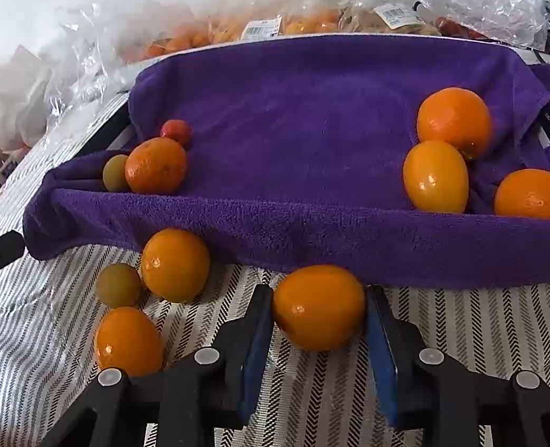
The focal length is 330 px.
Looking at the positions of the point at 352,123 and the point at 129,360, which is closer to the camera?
the point at 129,360

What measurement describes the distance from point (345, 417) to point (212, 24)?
46.4 cm

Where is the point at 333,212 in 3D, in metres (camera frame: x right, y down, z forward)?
(0.021, -0.004, 0.119)

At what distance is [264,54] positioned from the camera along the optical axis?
274 millimetres

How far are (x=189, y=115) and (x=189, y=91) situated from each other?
0.139 ft

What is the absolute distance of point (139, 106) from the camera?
256mm

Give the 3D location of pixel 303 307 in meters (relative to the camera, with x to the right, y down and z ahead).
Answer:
(0.009, 0.028, 0.107)

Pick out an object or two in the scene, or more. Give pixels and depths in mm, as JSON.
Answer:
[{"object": "purple towel", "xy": [324, 126], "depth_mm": 212}]

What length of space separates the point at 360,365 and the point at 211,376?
6.5cm

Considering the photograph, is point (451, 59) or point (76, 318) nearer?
point (76, 318)

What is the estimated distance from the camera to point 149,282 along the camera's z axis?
141mm

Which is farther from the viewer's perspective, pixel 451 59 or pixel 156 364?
pixel 451 59

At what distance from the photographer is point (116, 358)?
113 mm

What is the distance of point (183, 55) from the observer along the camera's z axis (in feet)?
0.975

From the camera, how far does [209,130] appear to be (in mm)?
241

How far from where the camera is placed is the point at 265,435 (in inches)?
4.16

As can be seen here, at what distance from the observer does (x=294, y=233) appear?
128mm

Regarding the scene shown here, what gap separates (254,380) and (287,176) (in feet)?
0.420
